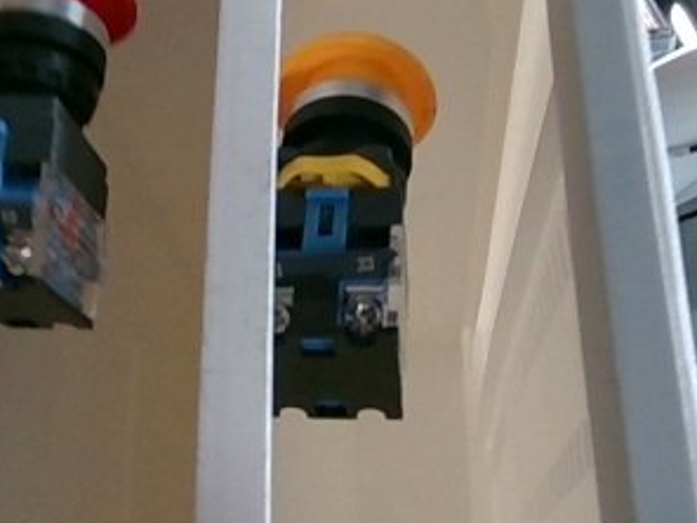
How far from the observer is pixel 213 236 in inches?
6.24

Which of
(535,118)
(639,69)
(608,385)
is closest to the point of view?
(608,385)

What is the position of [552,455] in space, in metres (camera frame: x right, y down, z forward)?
(0.042, 0.041, 0.189)

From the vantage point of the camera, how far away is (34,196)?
16.8 centimetres

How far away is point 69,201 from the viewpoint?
0.180 meters

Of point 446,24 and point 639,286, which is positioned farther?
point 446,24

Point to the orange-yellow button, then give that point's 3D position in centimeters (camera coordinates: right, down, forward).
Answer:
(352,85), at (0.0, -3.6, 19.4)

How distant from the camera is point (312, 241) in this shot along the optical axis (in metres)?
0.174

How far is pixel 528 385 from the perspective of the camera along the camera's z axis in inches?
9.36

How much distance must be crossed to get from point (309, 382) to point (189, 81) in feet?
0.301

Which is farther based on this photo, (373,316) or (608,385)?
(373,316)

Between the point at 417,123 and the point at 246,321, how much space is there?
72 mm

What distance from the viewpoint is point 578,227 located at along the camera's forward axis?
0.160 metres

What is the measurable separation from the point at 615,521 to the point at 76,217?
11.6 centimetres

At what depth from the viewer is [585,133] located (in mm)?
163

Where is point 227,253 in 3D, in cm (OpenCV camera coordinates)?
(-2.1, -0.1, 15.7)

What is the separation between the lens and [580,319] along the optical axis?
0.155 metres

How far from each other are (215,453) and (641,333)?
0.228 feet

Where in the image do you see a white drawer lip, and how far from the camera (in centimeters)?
(241, 236), 15.8 centimeters
